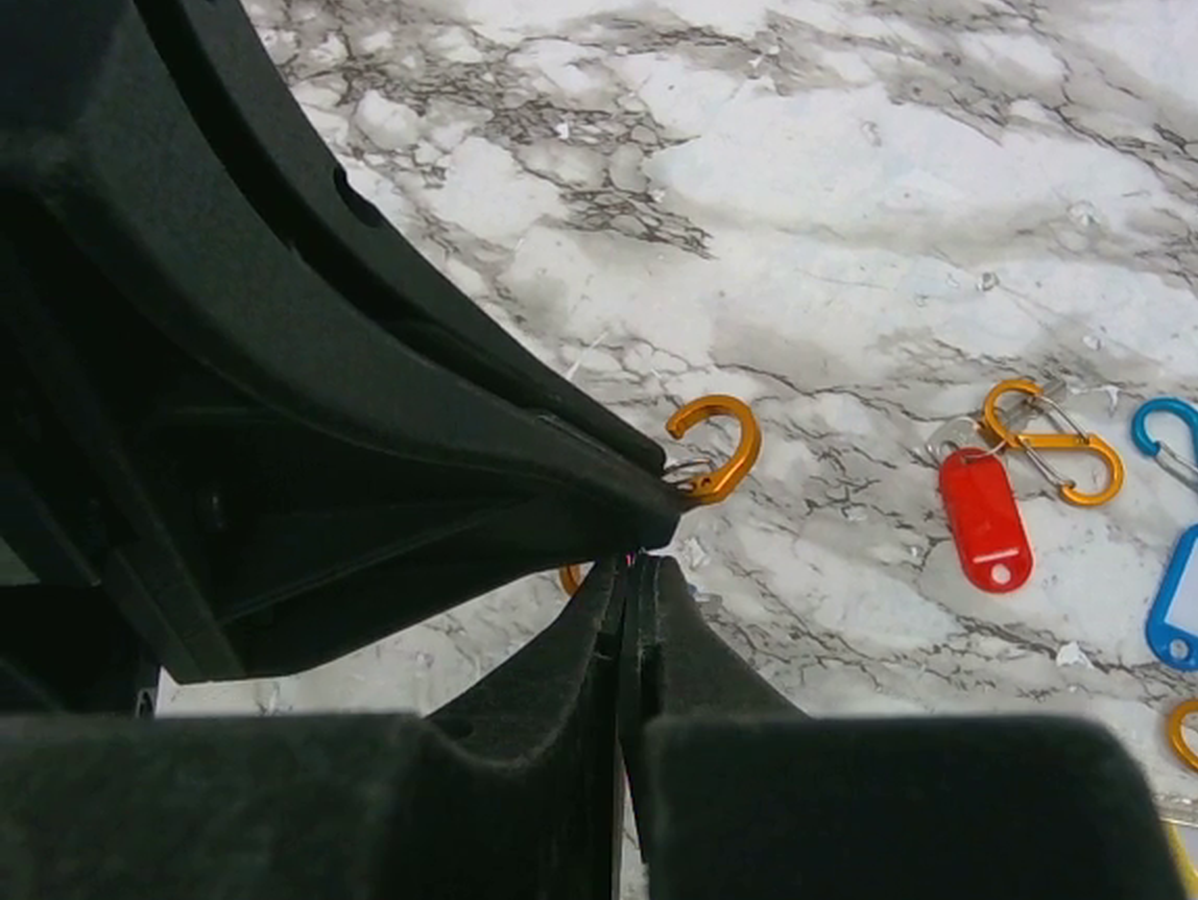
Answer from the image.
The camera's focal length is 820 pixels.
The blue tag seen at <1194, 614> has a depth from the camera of 24.9 centimeters.
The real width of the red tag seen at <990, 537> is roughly 2.2 centimeters.
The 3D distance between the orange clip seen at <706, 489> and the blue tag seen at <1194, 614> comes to 18.1 centimeters.
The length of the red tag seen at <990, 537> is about 4.8 centimeters.
